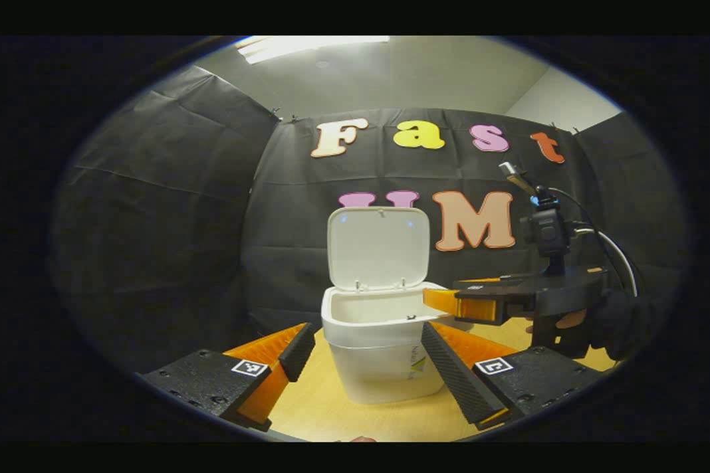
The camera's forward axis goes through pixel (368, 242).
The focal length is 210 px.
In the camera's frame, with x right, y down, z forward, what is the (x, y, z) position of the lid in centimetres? (1.9, -1.0, 39.0)
